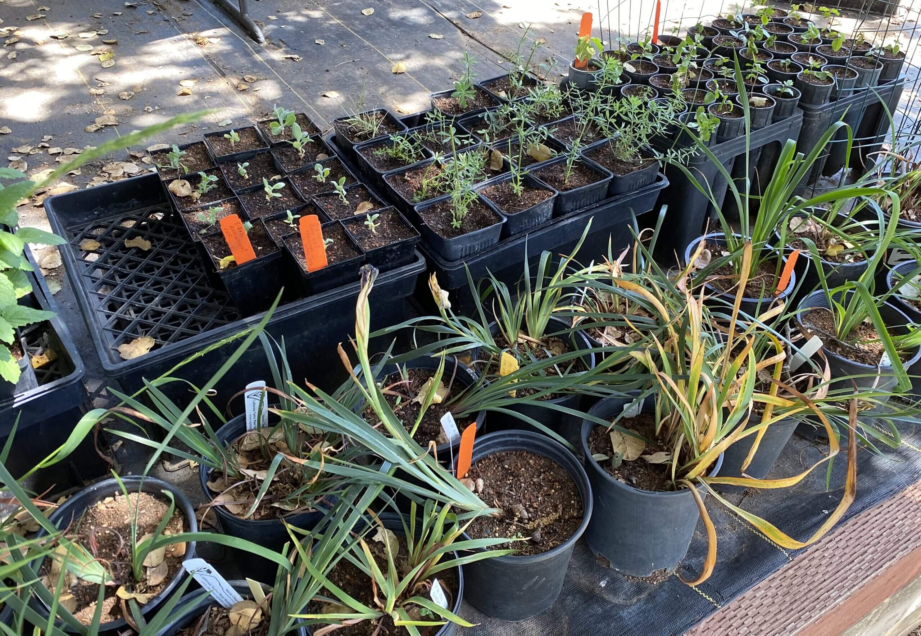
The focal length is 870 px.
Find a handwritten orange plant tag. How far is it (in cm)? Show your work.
Position in the image: (312, 242)
Edges: (308, 215), (317, 269)
Size in the image = sqrt((317 - 308)^2 + (269 - 215)^2) = 55 px
True size ≈ 7.1 cm
Distance from the camera = focal length * true size / size in the image = 870 * 7.1 / 55 = 112.3 cm
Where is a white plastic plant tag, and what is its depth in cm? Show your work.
Position in the image: (212, 582)
Edges: (186, 559), (236, 603)
Size in the image = sqrt((236 - 186)^2 + (603 - 559)^2) = 67 px
True size ≈ 6.9 cm
Distance from the camera = focal length * true size / size in the image = 870 * 6.9 / 67 = 89.6 cm
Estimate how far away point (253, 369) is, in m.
1.194
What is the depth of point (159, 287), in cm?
130.3
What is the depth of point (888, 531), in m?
1.163
